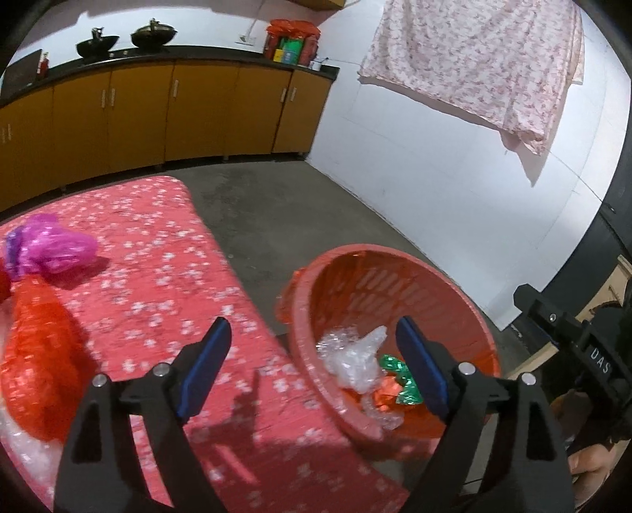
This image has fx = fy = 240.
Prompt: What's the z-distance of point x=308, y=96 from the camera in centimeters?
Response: Around 148.3 cm

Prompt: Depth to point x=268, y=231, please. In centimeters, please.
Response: Around 112.0 cm

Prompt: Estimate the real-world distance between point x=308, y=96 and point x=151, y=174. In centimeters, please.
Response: Around 121.0 cm

